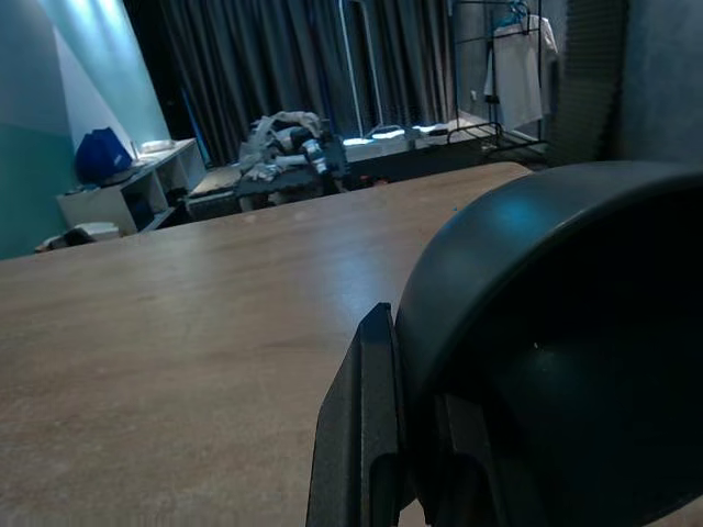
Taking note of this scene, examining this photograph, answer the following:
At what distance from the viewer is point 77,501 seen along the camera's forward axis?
0.23 meters

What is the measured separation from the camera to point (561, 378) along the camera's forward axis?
12.9 cm

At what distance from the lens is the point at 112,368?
335 mm

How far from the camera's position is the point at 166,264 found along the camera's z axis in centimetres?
51.2

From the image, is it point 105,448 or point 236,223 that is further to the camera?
point 236,223

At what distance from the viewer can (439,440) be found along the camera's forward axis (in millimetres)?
66

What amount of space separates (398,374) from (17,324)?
0.51 meters

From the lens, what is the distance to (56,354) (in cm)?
37.1

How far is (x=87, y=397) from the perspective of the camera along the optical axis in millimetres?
306

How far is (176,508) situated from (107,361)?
0.18 metres

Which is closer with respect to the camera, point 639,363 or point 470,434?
point 470,434

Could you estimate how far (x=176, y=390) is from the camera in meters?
0.30

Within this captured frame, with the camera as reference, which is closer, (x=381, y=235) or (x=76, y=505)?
(x=76, y=505)

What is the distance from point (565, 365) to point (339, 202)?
483mm

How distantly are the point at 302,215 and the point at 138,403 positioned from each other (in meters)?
0.33

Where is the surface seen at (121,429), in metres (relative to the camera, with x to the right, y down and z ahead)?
(-0.141, 0.105, 0.270)

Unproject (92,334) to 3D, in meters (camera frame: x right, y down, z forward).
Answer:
(-0.230, 0.067, 0.392)
